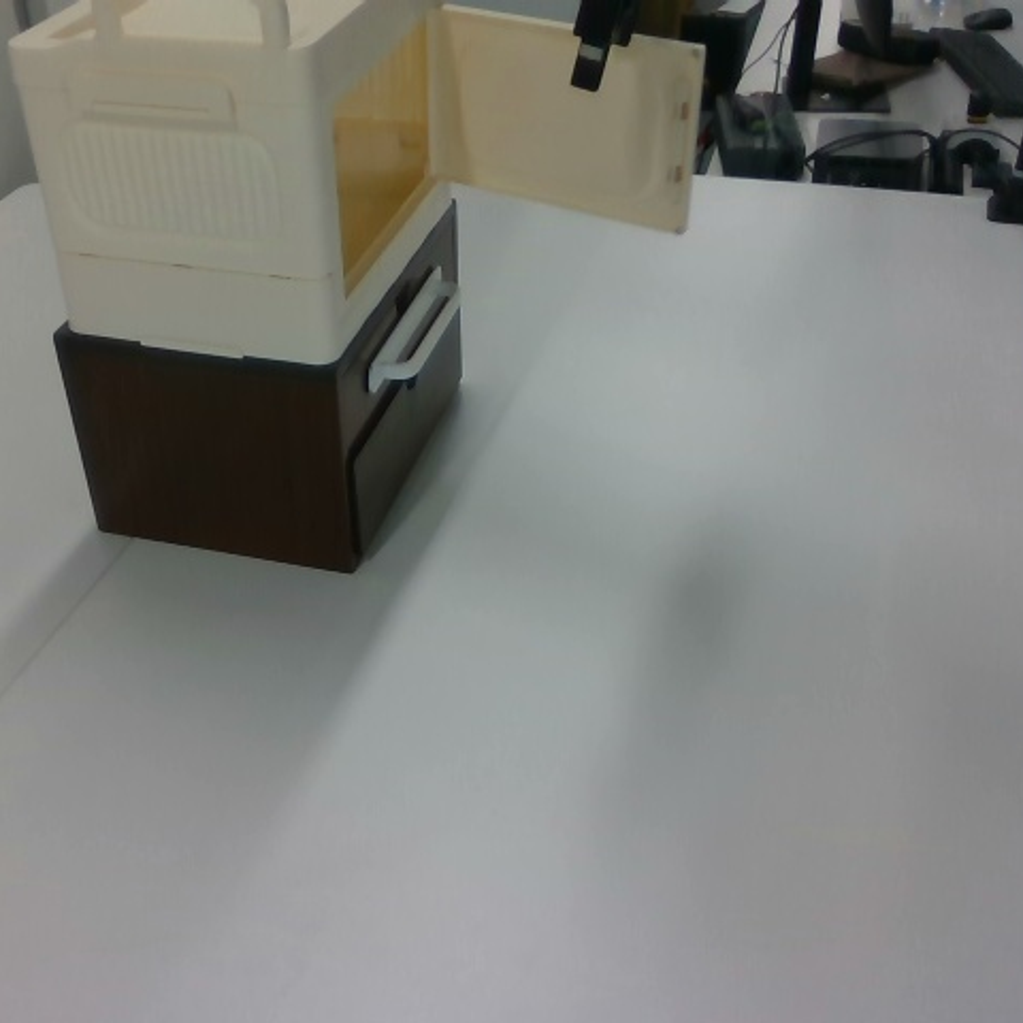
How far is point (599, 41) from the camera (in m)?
0.919
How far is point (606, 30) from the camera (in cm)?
91.2
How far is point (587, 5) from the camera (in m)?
0.908
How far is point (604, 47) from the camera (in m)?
0.945
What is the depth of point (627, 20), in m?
1.019
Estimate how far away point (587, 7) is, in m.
0.909
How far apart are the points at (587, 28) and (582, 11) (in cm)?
1.2
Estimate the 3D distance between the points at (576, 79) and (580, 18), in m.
0.056
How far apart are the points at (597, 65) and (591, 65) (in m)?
0.008
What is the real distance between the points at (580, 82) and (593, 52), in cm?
2.4
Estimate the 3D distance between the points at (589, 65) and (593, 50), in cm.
1.2
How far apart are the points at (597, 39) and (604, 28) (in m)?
0.009
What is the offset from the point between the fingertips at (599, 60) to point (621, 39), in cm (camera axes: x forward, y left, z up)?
2.7, -2.2, 2.6
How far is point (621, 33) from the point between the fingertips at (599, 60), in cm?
4.4
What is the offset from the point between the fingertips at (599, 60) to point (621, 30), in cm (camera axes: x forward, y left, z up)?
2.3, -2.1, 3.2
